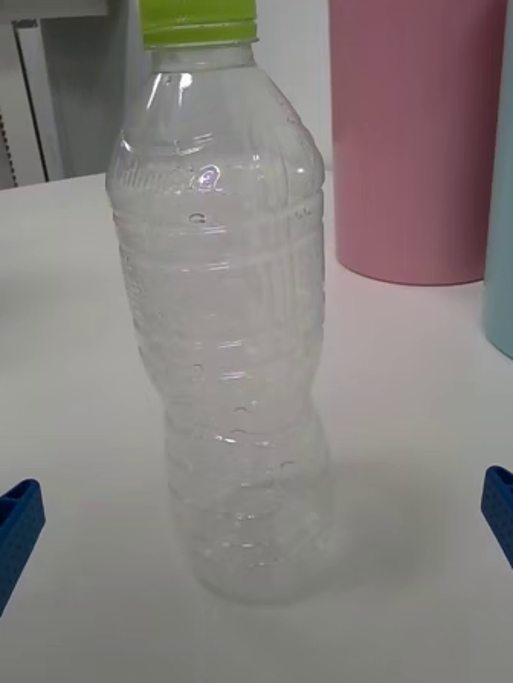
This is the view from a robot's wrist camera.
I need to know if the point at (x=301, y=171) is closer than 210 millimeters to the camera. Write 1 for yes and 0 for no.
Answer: 1
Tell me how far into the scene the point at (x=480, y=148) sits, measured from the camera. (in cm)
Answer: 41.5 centimeters
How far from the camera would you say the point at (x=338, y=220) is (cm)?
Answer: 51.0 centimeters
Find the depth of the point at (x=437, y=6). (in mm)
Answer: 370 millimeters
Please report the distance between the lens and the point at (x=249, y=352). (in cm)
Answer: 17.3 centimeters
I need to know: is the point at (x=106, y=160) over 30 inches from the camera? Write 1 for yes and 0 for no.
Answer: 1
